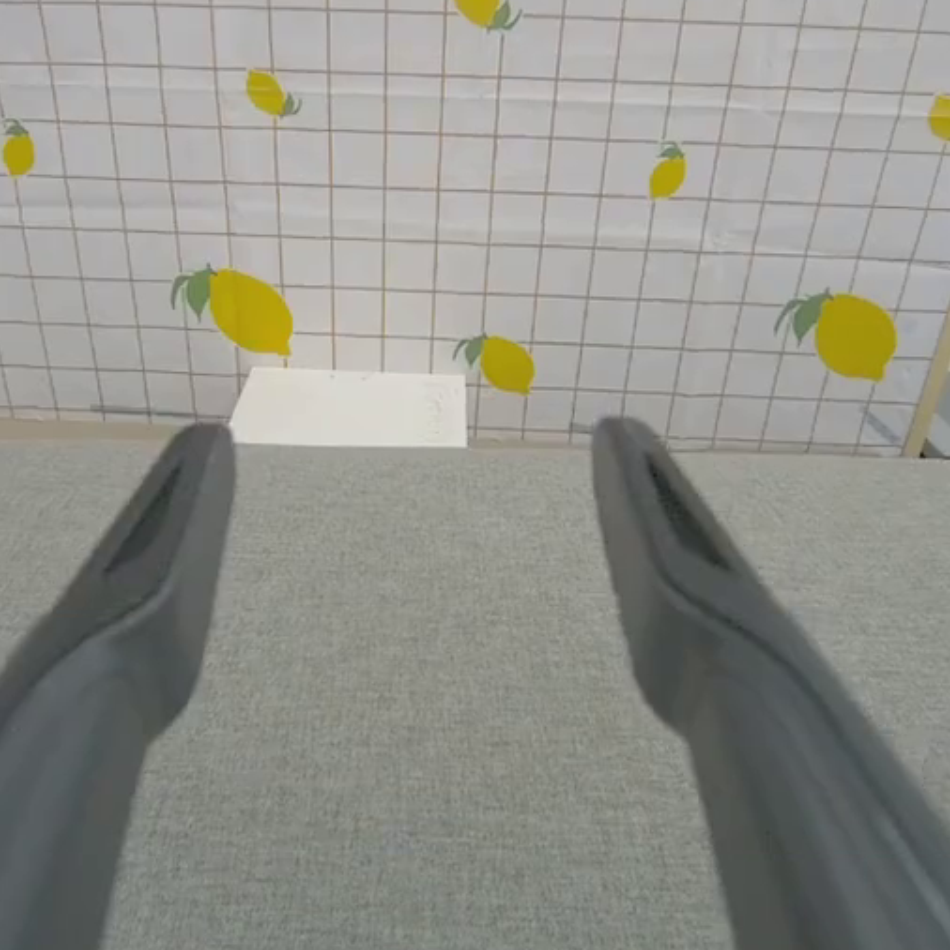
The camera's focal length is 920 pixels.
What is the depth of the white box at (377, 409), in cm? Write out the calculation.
True size ~ 22.0 cm
Edge pixels: (237, 405), (466, 412)
Size in the image = sqrt((466 - 237)**2 + (412 - 405)**2) = 229 px
Depth = focal length * true size / size in the image = 920 * 22.0 / 229 = 88.4 cm
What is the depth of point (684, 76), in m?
0.788
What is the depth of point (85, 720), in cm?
7.3
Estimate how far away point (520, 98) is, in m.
0.804
